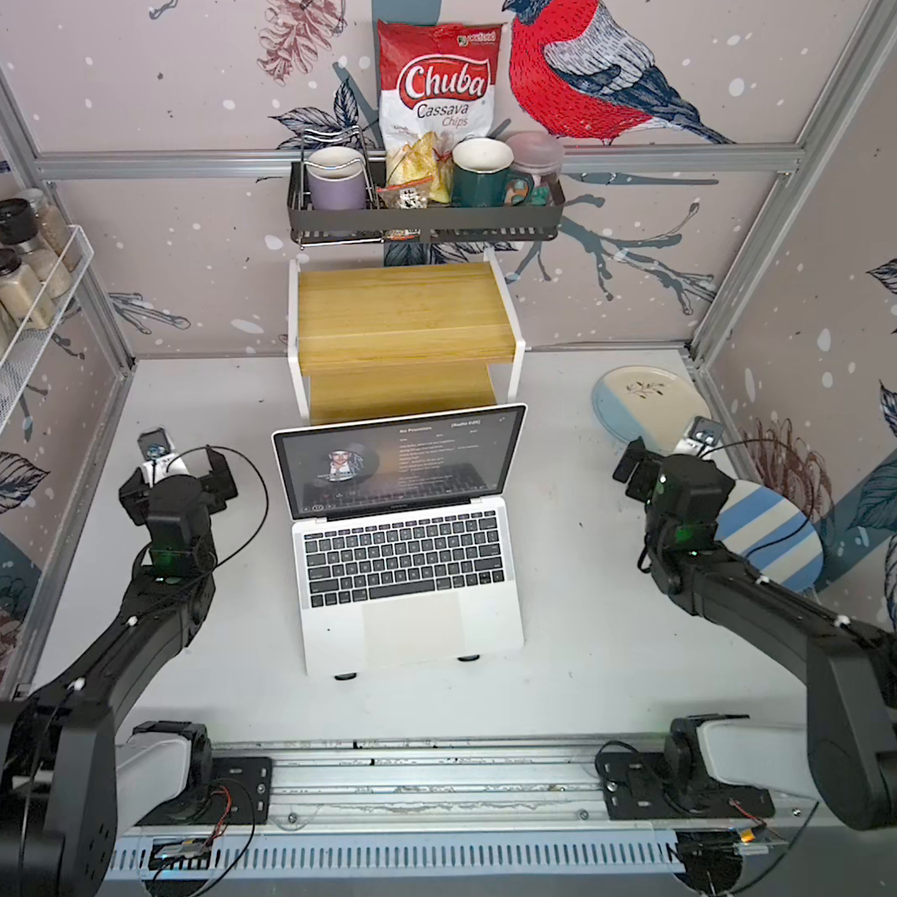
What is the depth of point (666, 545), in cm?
69.2
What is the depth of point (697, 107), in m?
0.93
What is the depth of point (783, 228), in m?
1.02
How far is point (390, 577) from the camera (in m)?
0.85
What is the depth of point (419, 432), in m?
0.72
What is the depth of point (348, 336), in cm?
80.4
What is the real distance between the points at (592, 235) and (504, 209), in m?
0.32
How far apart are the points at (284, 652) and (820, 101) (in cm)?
111.9
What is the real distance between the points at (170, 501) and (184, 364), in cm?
63.9
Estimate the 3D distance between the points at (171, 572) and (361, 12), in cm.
76.8
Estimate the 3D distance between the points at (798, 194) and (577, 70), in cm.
41.4
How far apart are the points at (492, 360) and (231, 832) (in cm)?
64.6
